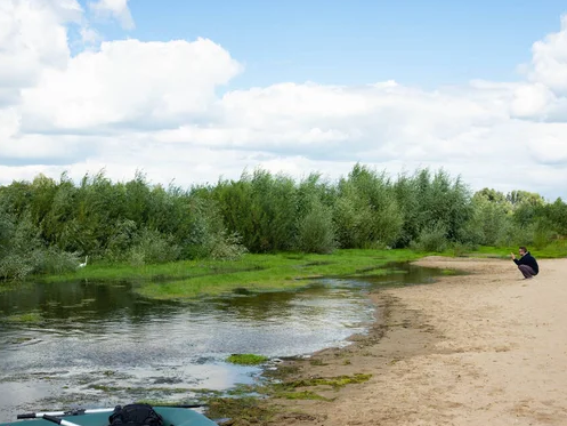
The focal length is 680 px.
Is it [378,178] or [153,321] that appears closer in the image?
[153,321]

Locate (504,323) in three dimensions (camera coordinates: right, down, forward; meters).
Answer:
(4.96, 2.48, 15.49)

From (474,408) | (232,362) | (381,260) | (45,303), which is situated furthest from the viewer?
(381,260)

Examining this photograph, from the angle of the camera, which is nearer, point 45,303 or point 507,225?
point 45,303

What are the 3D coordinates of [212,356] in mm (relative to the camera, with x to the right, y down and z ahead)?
(-1330, 2704, 12817)

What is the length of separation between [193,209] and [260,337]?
72.0ft

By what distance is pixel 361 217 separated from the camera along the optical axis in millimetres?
46830

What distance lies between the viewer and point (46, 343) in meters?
13.9

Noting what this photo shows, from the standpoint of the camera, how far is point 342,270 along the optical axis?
32353mm

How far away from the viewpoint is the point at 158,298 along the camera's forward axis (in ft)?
68.9

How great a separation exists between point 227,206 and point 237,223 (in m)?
1.26

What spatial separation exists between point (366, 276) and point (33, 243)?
14283 mm

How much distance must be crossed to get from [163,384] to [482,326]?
7836 mm

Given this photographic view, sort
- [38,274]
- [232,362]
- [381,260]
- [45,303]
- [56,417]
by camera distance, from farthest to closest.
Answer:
[381,260], [38,274], [45,303], [232,362], [56,417]

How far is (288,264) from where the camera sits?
3456 centimetres

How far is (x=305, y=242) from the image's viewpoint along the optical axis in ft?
139

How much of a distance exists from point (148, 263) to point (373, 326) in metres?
17.7

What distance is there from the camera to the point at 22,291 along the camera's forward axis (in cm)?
2233

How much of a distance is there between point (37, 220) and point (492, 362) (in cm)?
2436

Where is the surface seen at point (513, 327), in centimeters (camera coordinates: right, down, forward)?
(497, 246, 1490)

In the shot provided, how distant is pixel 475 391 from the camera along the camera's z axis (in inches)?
376

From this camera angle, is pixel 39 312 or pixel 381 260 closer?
pixel 39 312

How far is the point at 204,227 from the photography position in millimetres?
36387
